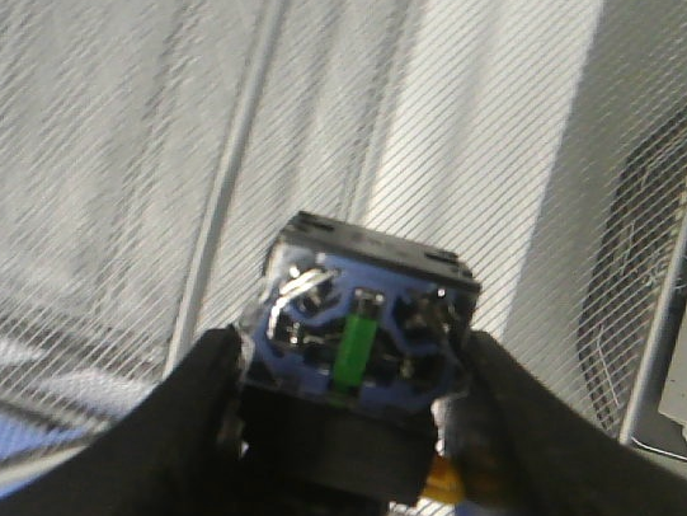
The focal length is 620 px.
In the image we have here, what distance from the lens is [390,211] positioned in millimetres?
324

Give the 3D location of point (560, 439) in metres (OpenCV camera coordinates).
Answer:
(0.028, 0.023, 0.081)

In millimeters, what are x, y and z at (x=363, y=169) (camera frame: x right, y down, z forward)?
(11, -46, 324)

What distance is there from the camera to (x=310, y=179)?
0.33 meters

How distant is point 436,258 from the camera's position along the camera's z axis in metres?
0.11

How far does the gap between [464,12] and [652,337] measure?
0.594ft

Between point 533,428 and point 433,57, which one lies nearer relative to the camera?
point 533,428

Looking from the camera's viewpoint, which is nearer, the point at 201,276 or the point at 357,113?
the point at 201,276

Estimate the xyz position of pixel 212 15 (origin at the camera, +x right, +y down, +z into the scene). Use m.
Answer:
(-0.069, -0.128, 0.326)

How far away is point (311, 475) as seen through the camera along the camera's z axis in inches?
4.00

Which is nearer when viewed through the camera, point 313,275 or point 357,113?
point 313,275

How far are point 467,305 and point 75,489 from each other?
62 millimetres

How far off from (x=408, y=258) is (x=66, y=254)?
0.29m

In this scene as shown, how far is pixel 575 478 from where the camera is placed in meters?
0.07

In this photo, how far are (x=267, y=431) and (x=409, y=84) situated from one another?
0.25 metres

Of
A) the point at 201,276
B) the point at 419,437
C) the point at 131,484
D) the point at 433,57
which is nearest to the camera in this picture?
the point at 131,484

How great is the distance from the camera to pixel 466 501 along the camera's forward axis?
10.7cm

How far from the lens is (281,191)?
0.33 meters

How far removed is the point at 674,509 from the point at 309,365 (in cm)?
5.5

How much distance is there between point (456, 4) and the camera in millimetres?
310

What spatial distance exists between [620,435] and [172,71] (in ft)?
0.89

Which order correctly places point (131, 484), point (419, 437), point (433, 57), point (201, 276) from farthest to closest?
point (433, 57)
point (201, 276)
point (419, 437)
point (131, 484)

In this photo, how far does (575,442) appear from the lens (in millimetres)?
80
